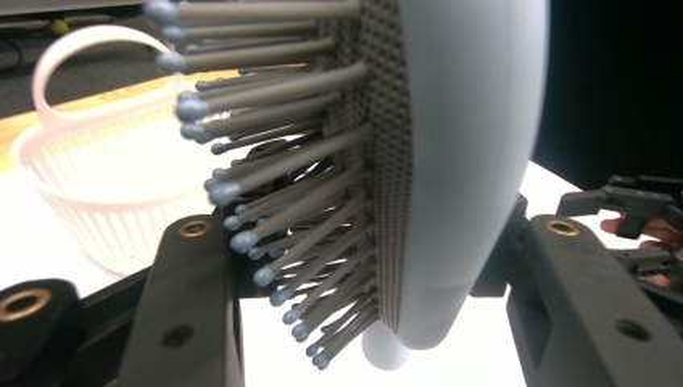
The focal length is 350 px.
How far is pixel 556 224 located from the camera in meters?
0.081

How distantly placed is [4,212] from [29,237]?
0.113ft

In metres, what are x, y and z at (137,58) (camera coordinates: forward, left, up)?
(1.578, 0.929, 0.614)

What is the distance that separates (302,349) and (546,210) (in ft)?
1.107

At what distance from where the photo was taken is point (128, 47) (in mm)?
1624

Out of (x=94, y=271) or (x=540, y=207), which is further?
(x=540, y=207)

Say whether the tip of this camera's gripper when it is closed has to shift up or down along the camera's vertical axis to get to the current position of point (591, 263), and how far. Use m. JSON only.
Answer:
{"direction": "down", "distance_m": 0.018}

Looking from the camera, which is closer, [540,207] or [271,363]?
[271,363]

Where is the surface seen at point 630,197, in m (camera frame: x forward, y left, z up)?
(0.297, -0.247, -0.003)

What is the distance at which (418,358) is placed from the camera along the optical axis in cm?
26.3

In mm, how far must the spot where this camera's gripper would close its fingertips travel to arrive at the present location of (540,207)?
393

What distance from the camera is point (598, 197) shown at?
30.7 cm

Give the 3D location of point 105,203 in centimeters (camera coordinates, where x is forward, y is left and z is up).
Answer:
(18.2, 12.4, -0.5)

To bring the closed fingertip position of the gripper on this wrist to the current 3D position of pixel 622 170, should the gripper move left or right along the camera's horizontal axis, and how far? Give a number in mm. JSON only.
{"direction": "right", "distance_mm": 446}

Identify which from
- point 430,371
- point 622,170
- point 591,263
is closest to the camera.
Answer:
point 591,263

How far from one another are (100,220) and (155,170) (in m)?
0.136

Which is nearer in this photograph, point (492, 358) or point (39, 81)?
point (39, 81)

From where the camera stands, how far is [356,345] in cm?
25.8

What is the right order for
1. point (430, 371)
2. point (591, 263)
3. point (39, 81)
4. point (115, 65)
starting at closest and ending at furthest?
point (591, 263) → point (39, 81) → point (430, 371) → point (115, 65)

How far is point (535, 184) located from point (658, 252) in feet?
0.670

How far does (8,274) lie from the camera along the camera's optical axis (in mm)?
236

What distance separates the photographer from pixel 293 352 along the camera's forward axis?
0.244 meters

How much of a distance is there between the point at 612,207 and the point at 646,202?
0.91 inches

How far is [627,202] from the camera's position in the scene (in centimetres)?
29.8

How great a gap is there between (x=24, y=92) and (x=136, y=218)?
60.74 inches

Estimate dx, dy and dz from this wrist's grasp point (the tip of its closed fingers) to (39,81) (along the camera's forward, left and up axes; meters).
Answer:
(0.081, 0.169, 0.057)

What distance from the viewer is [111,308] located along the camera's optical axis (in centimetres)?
7.0
